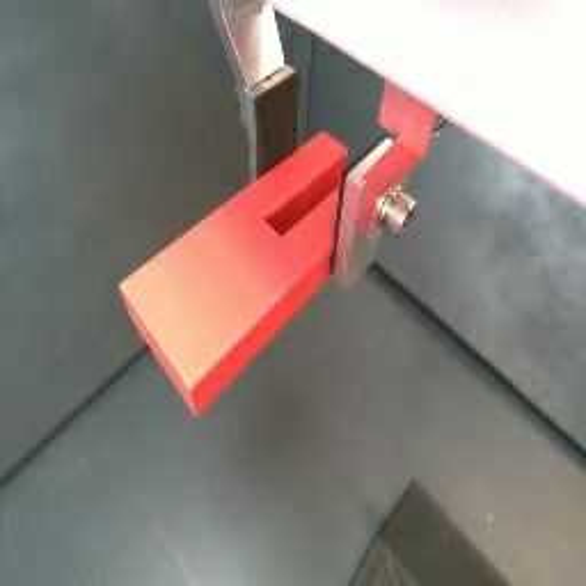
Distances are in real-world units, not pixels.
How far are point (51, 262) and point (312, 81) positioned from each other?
0.276 metres

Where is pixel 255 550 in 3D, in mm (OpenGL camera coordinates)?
(-21, -131, -244)

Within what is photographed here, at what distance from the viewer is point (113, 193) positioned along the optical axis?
0.909ft

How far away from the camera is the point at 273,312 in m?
0.119

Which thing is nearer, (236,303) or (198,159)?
(236,303)

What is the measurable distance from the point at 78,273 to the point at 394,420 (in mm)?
260

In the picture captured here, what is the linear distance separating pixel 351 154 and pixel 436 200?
89 millimetres

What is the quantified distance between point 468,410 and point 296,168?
233mm

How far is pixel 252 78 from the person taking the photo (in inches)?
5.17

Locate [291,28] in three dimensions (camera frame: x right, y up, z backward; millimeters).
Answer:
(6, 202, -360)

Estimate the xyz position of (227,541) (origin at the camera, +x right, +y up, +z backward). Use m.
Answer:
(-0.040, -0.127, -0.245)

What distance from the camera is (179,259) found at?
0.123 metres

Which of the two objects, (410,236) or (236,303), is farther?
(410,236)

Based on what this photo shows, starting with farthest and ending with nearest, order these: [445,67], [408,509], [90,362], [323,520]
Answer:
[90,362], [323,520], [408,509], [445,67]

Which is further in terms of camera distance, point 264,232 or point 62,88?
point 62,88

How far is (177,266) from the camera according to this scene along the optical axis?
12.2 cm

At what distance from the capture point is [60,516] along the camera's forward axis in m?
0.247

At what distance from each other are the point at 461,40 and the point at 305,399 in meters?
0.248

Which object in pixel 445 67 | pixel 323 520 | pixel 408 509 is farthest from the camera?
pixel 323 520

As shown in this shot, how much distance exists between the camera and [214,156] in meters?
0.321

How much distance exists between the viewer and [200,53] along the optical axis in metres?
0.308

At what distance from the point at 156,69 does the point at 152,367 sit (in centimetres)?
18.3

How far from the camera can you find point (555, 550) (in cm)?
25.2
